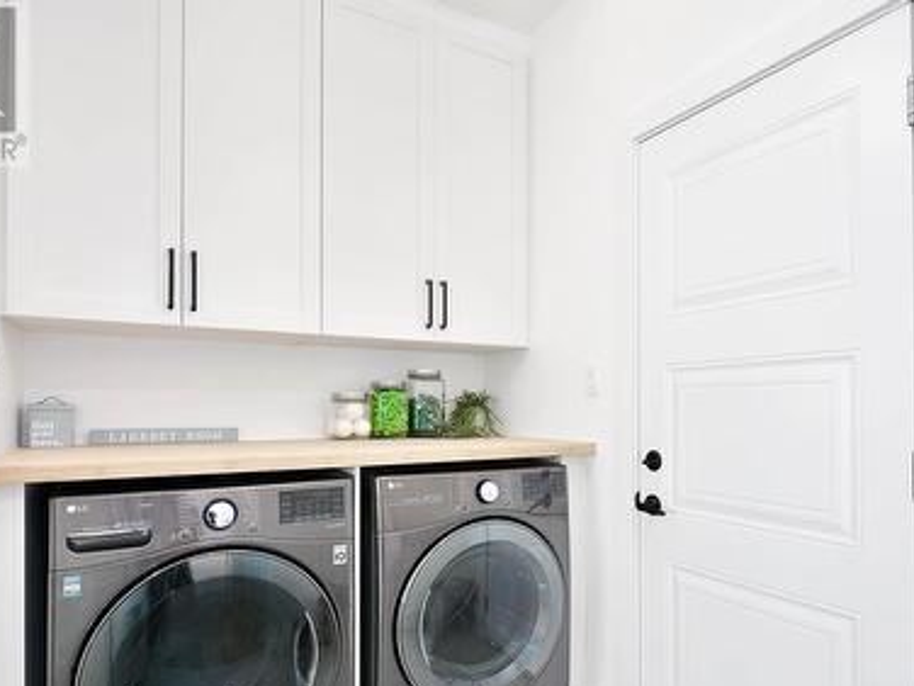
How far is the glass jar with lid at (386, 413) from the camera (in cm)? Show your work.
Endpoints: (388, 383), (388, 438)
Physical span: about 21.9 cm
Span in pixels = 438 - 383 = 55 px
Focal length: about 600 px
Distance = focal length * physical span / span in pixels = 600 * 21.9 / 55 = 238.9 cm
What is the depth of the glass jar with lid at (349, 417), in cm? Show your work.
Endpoints: (349, 392), (349, 438)
Physical span: about 18.3 cm
Span in pixels = 438 - 392 = 46 px
Distance = focal length * physical span / span in pixels = 600 * 18.3 / 46 = 238.7 cm
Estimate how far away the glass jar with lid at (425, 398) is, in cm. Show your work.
Endpoints: (426, 369), (425, 436)
Physical span: about 27.8 cm
Span in pixels = sqrt((426 - 425)^2 + (436 - 369)^2) = 67 px
Distance = focal length * physical span / span in pixels = 600 * 27.8 / 67 = 249.0 cm
